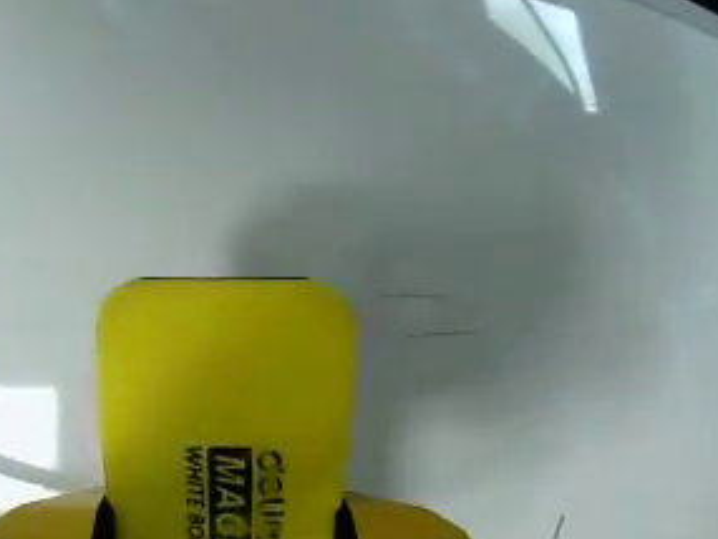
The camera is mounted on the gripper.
- further back: the eraser seen at 227,469 or the whiteboard seen at 162,81: The whiteboard.
- lens-to-point 323,484 distance: 3.8 inches.
- depth to point 404,263: 6.9 inches.
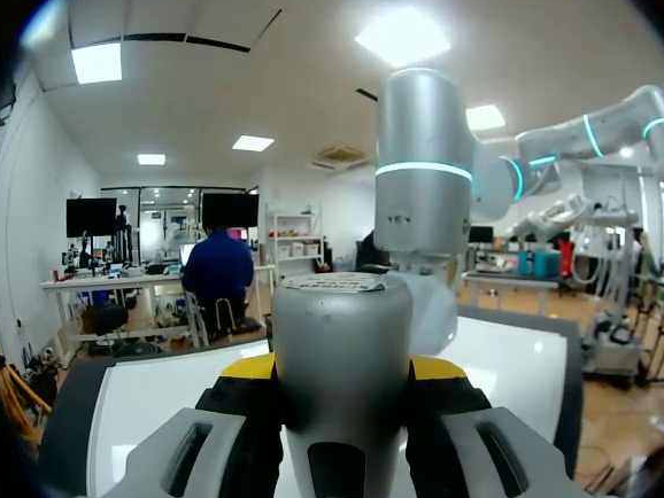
- further back: point 237,355 or point 499,390: Point 237,355.
- lens-to-probe seen at 340,335 distance: 2.9 inches.
- depth to point 371,347: 2.9 inches.
